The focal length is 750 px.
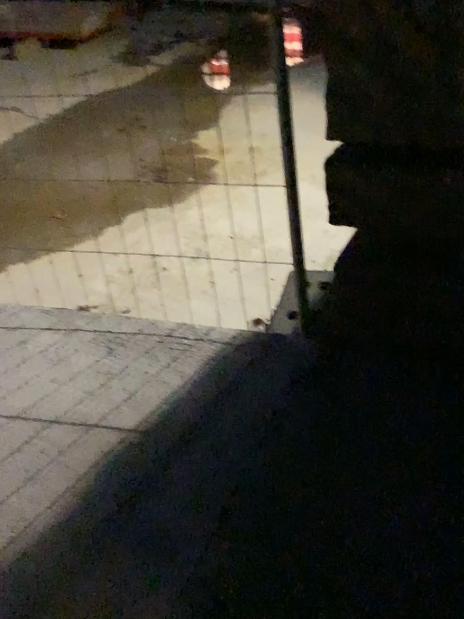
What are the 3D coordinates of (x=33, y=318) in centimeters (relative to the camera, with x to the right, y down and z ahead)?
(-72, 3, 276)

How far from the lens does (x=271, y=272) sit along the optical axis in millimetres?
3470

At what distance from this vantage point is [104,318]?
2.73 meters

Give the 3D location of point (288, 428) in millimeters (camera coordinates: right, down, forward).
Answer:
(156, 326, 2085)

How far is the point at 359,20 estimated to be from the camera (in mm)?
1836

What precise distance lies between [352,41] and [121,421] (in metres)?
1.23

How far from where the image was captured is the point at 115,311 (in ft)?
10.3

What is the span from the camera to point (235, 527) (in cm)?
182

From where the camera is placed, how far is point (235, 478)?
1958 mm

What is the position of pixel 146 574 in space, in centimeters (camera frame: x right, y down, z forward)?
(-19, 60, 175)

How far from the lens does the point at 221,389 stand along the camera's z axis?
226 centimetres

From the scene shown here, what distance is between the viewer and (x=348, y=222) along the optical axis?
7.20 feet

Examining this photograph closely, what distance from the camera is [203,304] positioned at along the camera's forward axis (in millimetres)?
3234

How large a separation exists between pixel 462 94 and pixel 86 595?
4.78ft
